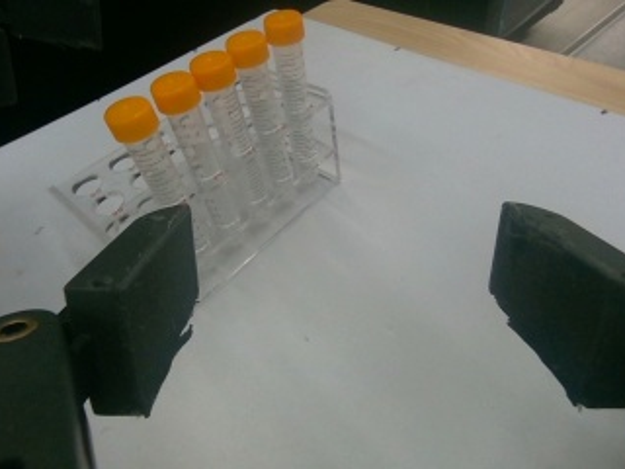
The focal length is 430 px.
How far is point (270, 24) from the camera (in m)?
0.220
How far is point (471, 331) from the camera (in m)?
0.222
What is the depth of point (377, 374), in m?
0.214
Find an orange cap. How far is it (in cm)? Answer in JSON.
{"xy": [131, 122], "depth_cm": 17.8}
